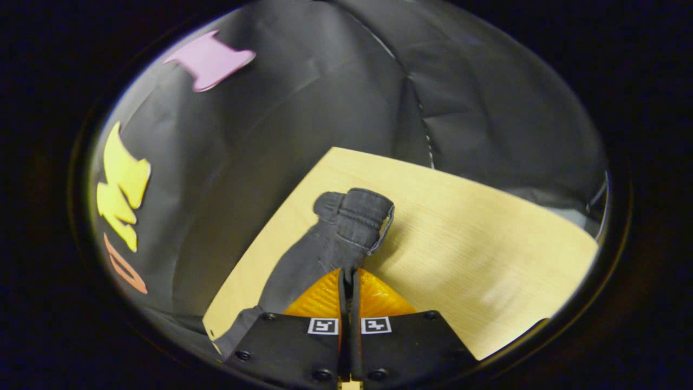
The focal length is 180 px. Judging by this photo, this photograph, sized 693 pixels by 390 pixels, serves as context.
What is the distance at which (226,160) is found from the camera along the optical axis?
33.3cm

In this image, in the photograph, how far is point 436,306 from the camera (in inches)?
4.88

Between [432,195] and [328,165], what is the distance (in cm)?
27.6

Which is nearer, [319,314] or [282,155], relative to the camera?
[319,314]

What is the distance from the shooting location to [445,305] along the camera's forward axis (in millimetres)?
119

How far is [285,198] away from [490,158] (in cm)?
86.7

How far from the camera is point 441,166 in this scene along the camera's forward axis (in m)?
0.756

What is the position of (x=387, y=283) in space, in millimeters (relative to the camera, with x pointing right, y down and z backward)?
(46, 108, -171)

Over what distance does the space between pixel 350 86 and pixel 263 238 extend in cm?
53.7

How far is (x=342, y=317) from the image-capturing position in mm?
72

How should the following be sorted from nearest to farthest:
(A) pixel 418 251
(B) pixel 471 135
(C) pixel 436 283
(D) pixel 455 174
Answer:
(C) pixel 436 283 < (A) pixel 418 251 < (B) pixel 471 135 < (D) pixel 455 174

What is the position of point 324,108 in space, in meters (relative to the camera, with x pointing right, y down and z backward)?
(-0.063, -0.287, -0.420)

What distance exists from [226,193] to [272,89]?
32.3 centimetres

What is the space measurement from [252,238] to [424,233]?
17.68 inches

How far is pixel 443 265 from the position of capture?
0.487ft

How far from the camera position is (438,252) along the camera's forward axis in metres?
0.161

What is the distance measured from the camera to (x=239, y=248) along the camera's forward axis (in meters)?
0.427

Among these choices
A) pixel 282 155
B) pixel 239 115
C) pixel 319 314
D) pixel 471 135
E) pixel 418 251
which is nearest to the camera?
pixel 319 314

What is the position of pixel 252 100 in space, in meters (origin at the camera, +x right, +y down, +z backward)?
(-0.233, -0.275, -0.310)

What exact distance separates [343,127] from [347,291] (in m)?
0.478

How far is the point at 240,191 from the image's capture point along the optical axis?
1.259ft

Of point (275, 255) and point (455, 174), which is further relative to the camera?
point (455, 174)

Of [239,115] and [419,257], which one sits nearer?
[419,257]
